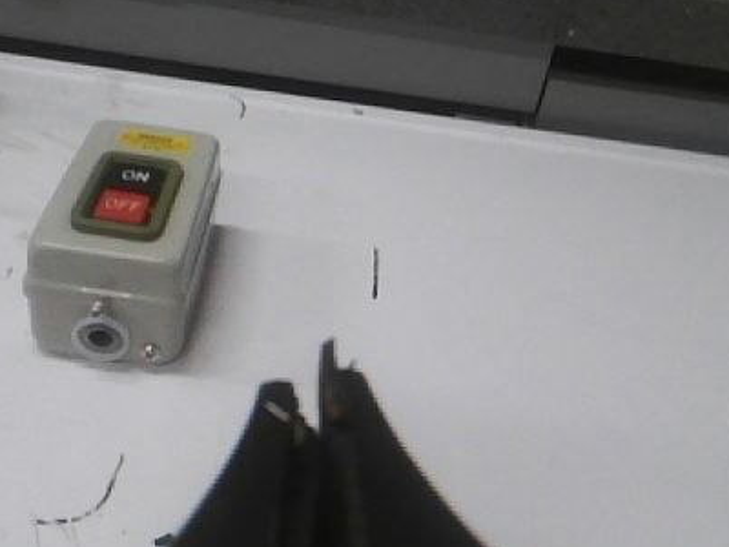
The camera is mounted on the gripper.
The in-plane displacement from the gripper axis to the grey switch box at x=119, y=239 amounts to 0.07 m left and 0.05 m down.
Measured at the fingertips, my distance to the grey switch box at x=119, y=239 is 0.21 m.
